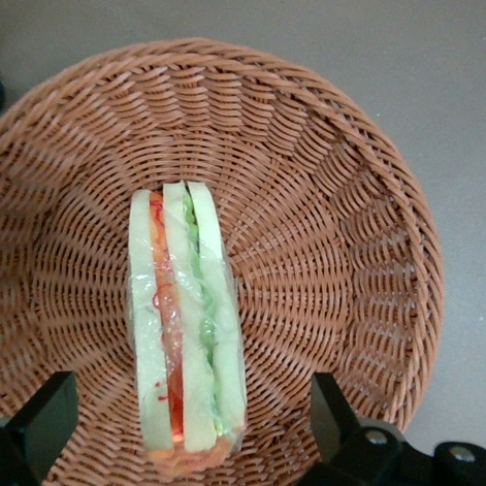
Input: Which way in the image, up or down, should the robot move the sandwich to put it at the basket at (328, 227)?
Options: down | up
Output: up
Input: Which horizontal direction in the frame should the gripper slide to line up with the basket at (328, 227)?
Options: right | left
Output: right
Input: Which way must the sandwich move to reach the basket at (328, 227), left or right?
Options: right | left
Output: right
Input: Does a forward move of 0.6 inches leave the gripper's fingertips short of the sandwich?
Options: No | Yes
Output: Yes
